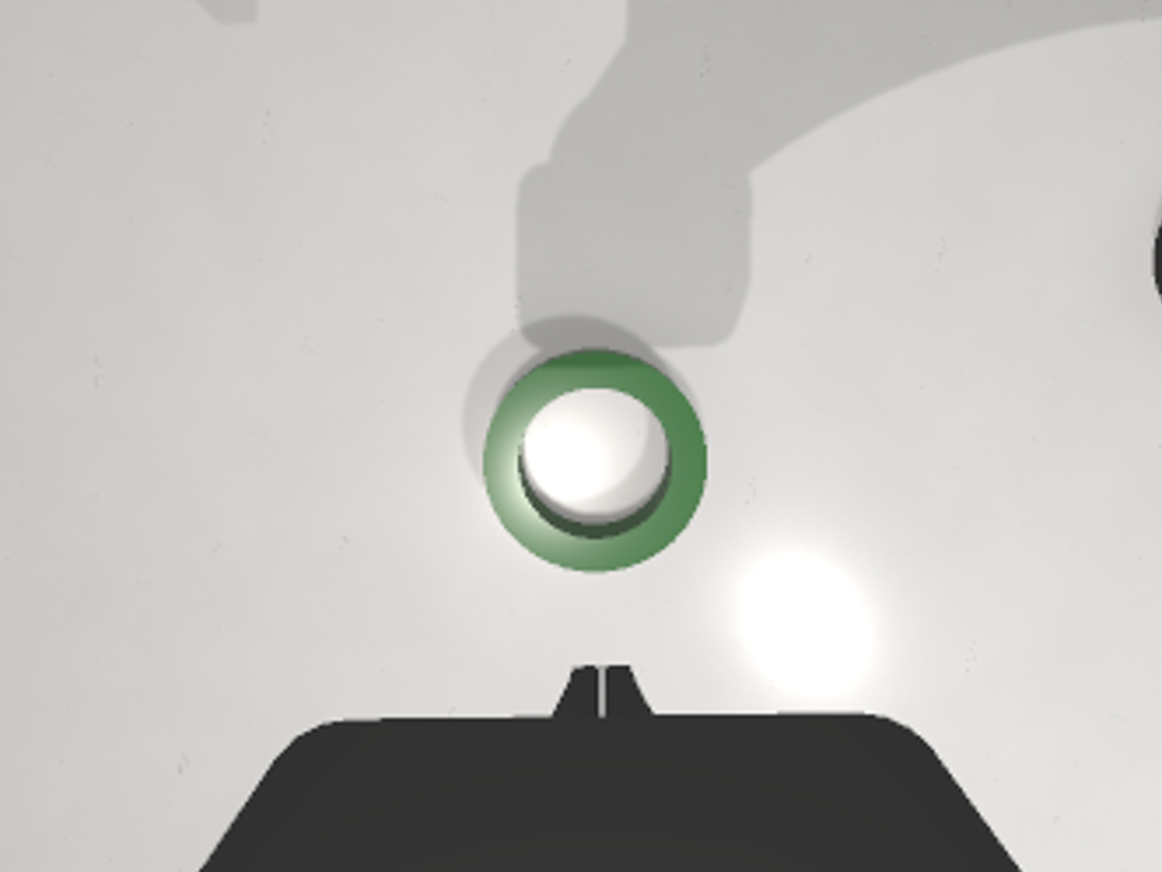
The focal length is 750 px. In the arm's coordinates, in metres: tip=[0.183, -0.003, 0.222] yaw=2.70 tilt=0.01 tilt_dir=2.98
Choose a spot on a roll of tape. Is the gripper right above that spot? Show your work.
Roll of tape: at (603, 537)
Where the gripper would land: (592, 451)
Gap right in the picture ≈ 0.004 m
Gap up in the picture ≈ -0.040 m
Picture right, in the arm's axes = (cos(yaw), sin(yaw)) = (cos(2.70), sin(2.70)) = (-0.904, 0.427)
Picture up, in the arm's axes = (-sin(yaw), cos(yaw)) = (-0.427, -0.904)
Move = gap right * picture right + gap up * picture up = 0.004 * (-0.904, 0.427) + (-0.040) * (-0.427, -0.904) = (0.013, 0.038) m
Target = tip + move = (0.183, -0.003) + (0.013, 0.038) = (0.196, 0.035) m
Distance to move = sqrt(0.013^2 + 0.038^2) = 0.040 m
Lined up (within 0.02 m)? 0.040 >= 0.02, so no
